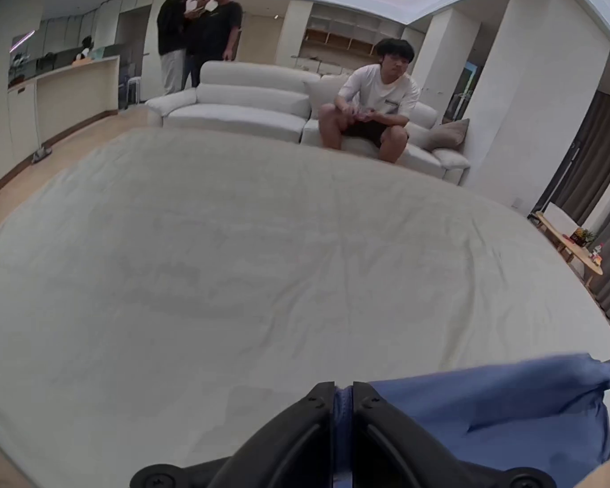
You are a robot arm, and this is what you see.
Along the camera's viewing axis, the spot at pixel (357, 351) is 11.9 inches out.
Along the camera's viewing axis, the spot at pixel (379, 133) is 61.6 inches out.
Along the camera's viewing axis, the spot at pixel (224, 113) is 72.4 inches out.
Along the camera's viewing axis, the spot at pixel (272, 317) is 12.8 inches out.
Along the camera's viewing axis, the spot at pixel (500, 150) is 58.3 inches out.
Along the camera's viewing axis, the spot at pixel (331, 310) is 13.8 inches out.
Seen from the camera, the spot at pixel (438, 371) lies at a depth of 11.4 inches.
